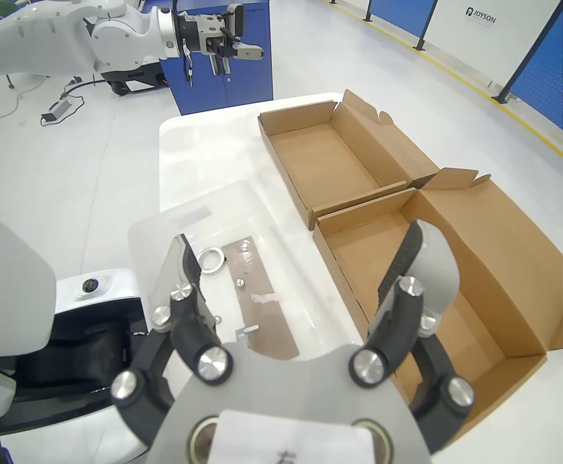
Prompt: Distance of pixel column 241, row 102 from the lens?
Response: 1.357 m, roughly.

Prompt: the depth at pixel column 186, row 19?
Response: 0.339 m from the camera.

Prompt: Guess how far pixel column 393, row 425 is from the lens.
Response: The depth is 0.048 m.

